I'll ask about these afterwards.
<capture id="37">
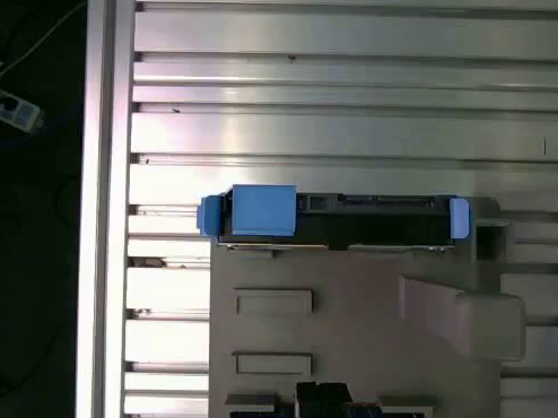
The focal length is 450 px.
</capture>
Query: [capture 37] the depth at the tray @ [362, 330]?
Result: 0.325 metres
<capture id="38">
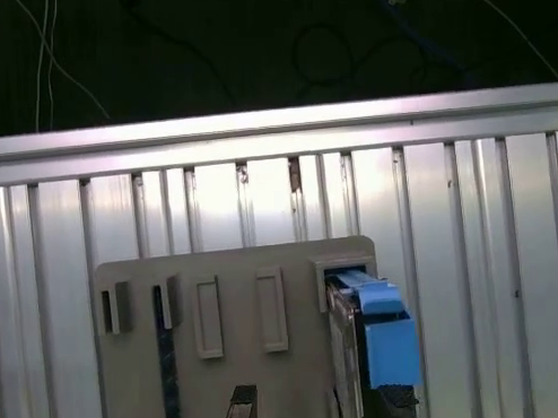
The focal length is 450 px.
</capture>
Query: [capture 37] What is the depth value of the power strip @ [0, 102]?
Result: 1.178 metres
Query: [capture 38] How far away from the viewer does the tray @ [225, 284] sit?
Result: 0.327 metres
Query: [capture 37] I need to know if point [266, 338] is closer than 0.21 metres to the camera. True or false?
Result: False
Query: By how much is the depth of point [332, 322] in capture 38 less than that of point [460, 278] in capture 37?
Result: 0.049 metres
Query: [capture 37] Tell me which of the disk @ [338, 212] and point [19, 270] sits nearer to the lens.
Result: The disk @ [338, 212]
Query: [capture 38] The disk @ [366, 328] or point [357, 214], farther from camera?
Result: Point [357, 214]
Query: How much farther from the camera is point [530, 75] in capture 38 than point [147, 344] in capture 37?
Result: 0.837 metres
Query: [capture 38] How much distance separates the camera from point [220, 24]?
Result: 1.191 metres
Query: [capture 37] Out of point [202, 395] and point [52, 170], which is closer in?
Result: Point [202, 395]
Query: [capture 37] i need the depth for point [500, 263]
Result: 0.330 metres
